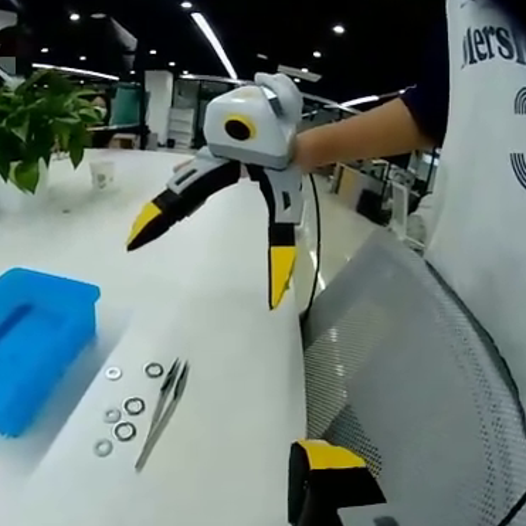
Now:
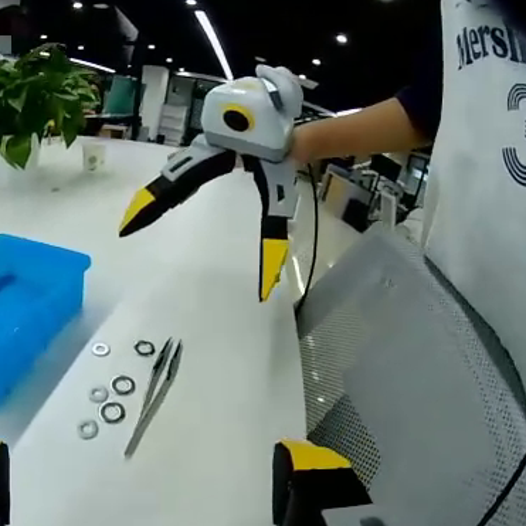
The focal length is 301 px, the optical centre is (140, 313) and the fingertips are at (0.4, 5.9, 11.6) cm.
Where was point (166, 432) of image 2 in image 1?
[176, 447]
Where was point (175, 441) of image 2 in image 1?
[181, 455]
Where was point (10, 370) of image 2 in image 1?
[32, 397]
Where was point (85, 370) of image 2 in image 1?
[100, 394]
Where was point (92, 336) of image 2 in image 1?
[105, 361]
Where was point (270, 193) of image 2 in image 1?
[276, 201]
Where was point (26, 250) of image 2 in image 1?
[41, 283]
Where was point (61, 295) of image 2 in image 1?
[76, 325]
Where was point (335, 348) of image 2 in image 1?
[340, 355]
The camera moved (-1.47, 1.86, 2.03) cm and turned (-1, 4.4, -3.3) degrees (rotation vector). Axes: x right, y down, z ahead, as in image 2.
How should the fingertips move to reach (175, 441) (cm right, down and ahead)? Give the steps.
In image 1: (181, 455)
Lens distortion: too large to triangulate
Estimated depth ≈ 19.6 cm
Right of the camera ≈ 2.5 cm
Down from the camera ≈ 8.9 cm
Offset = (right, down, depth) - fingertips = (2.5, 8.9, 19.6) - (0.4, 5.9, 11.6) = (2.1, 3.0, 8.0) cm
If I closed now, would that point be between the fingertips? no
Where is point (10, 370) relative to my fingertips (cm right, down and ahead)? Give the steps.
In image 1: (32, 397)
Lens distortion: too large to triangulate
Estimated depth ≈ 20.1 cm
Right of the camera ≈ -9.4 cm
Down from the camera ≈ 4.1 cm
Offset = (right, down, depth) - fingertips = (-9.4, 4.1, 20.1) - (0.4, 5.9, 11.6) = (-9.8, -1.8, 8.5) cm
If I closed now, would that point be between the fingertips? no
